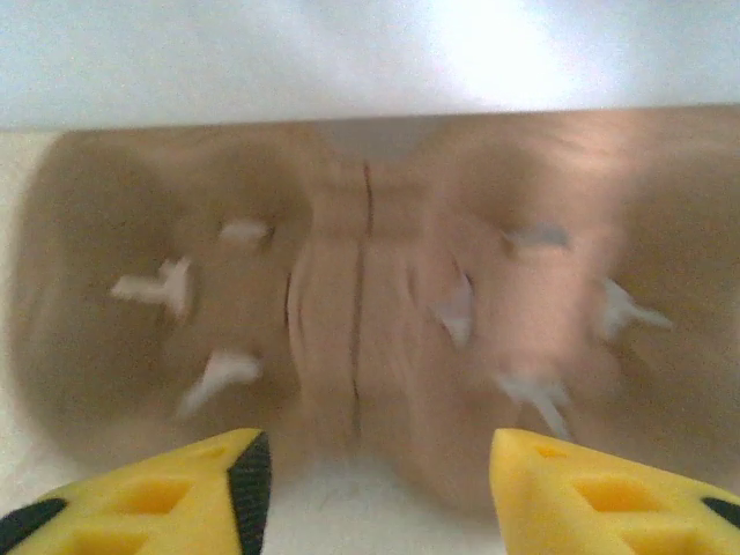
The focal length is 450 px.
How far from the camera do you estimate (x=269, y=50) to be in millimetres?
167

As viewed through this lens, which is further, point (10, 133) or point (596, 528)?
point (10, 133)

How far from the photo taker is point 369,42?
16.8 cm

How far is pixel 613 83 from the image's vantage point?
17.7 cm

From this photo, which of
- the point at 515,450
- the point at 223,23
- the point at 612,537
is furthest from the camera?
the point at 223,23

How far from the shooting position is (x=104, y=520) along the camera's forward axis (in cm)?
5.8

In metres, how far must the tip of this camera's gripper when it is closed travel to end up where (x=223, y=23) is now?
0.156

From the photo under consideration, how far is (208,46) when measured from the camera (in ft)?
0.543

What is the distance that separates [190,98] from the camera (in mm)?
172

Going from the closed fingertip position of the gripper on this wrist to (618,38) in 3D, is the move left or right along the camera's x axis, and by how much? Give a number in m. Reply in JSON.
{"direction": "right", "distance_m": 0.093}

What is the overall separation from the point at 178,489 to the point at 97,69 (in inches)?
6.47

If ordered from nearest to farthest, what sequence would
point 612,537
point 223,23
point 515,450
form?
1. point 612,537
2. point 515,450
3. point 223,23

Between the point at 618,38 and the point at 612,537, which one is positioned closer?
the point at 612,537

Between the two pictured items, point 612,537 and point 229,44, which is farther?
point 229,44

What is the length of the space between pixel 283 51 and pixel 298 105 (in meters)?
0.020

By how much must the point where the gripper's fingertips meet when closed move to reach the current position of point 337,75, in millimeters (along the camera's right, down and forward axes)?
(-15, -113, 79)

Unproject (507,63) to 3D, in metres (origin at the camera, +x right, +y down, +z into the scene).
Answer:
(0.052, -0.084, 0.173)

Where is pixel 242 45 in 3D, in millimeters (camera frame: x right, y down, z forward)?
(-48, -87, 166)

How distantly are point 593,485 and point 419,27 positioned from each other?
0.525 feet

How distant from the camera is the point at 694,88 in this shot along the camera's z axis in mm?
179

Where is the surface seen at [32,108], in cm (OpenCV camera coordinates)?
(-12.9, -6.6, 17.1)

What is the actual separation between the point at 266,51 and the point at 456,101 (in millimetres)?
74

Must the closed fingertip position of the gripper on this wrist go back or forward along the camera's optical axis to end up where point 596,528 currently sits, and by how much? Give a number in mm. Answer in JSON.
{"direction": "back", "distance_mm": 38}

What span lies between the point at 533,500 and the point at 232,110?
16.5 cm

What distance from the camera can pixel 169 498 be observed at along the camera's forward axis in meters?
0.071

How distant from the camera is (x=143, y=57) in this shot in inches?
6.53
